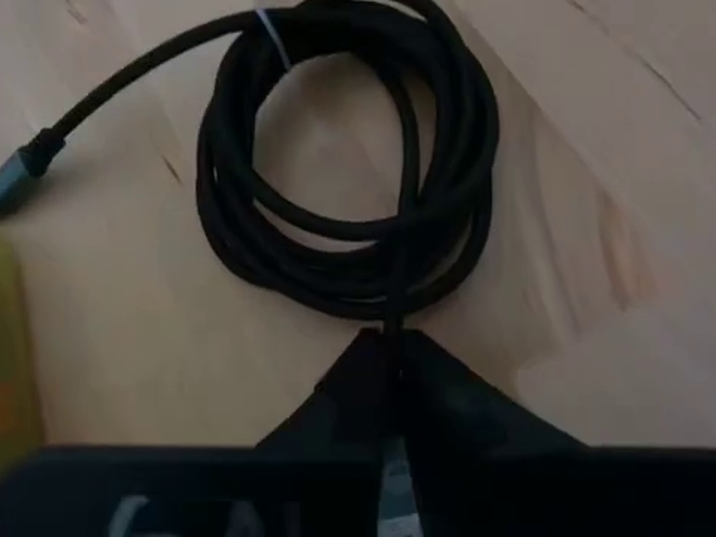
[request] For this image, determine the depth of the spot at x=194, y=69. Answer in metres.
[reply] Somewhere near 0.16 metres.
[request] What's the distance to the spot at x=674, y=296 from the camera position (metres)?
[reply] Maybe 0.11 metres.
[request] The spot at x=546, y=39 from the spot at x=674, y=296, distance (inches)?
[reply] My estimate is 3 inches.
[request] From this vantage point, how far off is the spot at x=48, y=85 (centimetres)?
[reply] About 17 centimetres from the camera.
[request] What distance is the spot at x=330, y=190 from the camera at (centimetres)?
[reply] That's 14 centimetres.
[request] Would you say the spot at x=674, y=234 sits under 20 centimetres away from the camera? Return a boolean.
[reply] True
